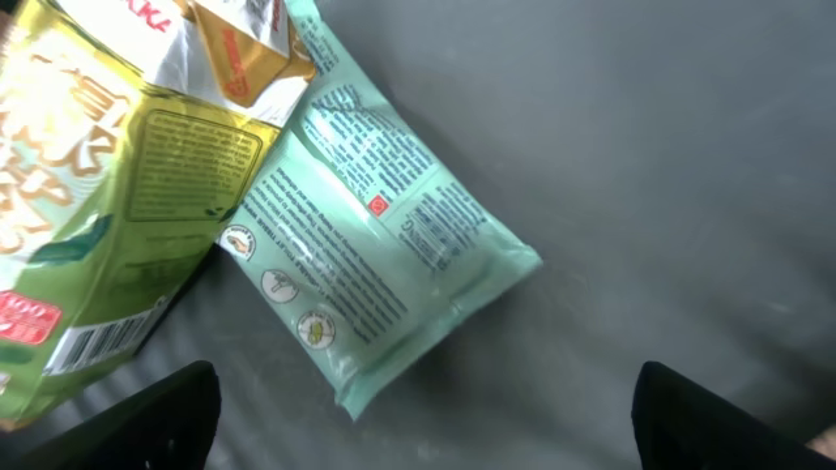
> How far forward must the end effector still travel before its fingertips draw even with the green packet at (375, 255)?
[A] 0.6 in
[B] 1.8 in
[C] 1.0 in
B
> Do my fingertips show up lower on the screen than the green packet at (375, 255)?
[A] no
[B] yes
B
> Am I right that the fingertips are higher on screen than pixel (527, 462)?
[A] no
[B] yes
B
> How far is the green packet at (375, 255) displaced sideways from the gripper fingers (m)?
Left: 0.013 m
